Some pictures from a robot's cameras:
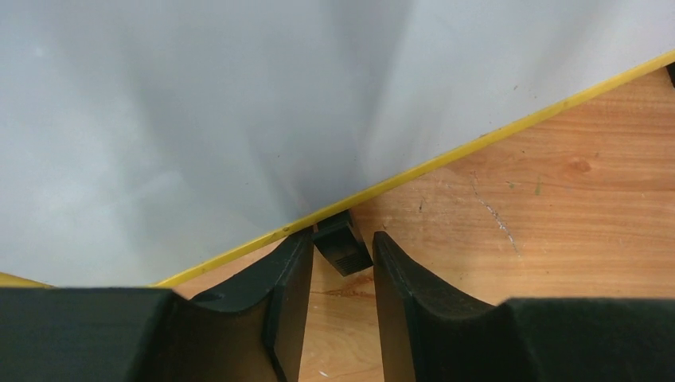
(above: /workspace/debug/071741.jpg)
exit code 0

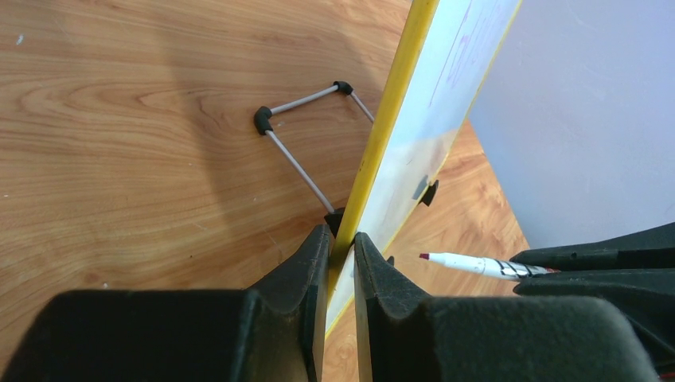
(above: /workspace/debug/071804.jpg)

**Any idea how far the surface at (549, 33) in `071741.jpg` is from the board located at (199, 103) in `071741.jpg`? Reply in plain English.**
Straight-line distance, the surface at (549, 33) in `071741.jpg` to the board located at (199, 103) in `071741.jpg`: 14.6 cm.

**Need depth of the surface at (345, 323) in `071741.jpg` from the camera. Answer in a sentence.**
The z-distance from the camera to the surface at (345, 323) in `071741.jpg` is 15.6 cm.

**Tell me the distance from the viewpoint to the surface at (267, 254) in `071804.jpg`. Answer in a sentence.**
By my estimate, the surface at (267, 254) in `071804.jpg` is 23.5 cm from the camera.

